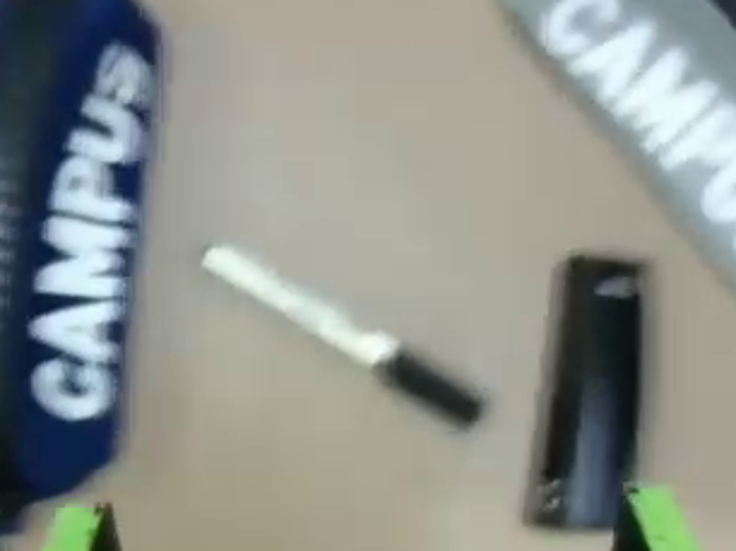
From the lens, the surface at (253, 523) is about thirty-six centimetres away.
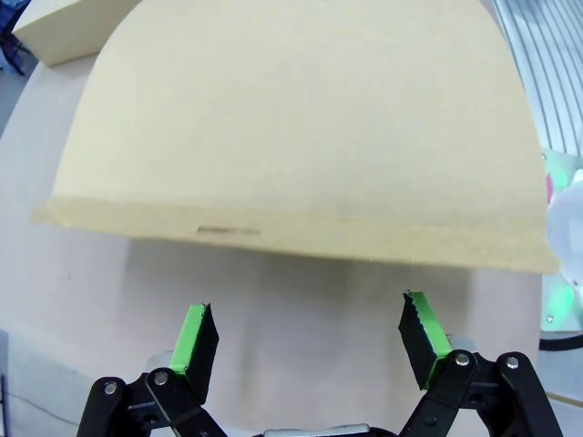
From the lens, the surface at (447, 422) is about seven centimetres away.
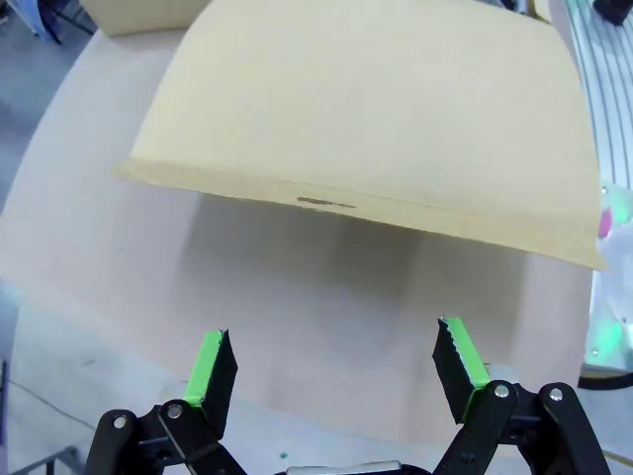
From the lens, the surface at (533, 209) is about thirteen centimetres away.
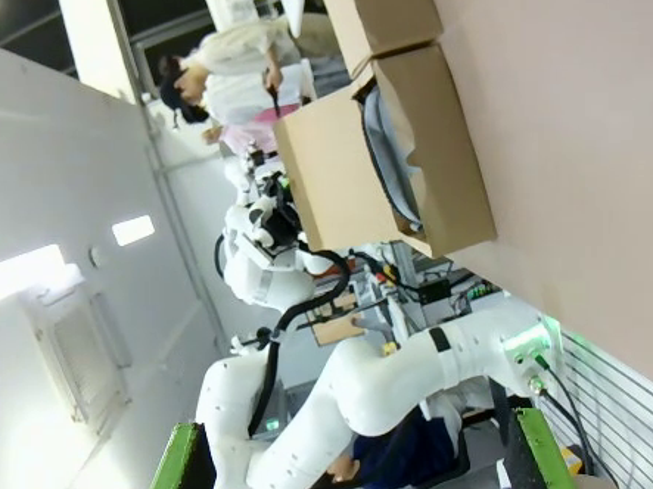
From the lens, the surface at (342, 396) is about eighty-seven centimetres away.
